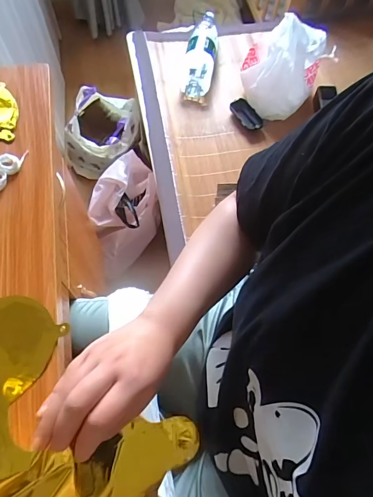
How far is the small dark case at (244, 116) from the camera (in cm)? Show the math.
Edges: (234, 100), (258, 129)
True size ≈ 10.3 cm
Size in pixels = √((258 - 234)² + (129 - 100)²) = 38 px
Focal length ≈ 360 px
Distance = focal length × true size / size in pixels = 360 × 10.3 / 38 = 97.6 cm
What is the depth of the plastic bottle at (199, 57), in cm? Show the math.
Edges: (209, 11), (192, 101)
True size ≈ 27.6 cm
Size in pixels = √((209 - 192)² + (101 - 11)²) = 92 px
Distance = focal length × true size / size in pixels = 360 × 27.6 / 92 = 108.0 cm
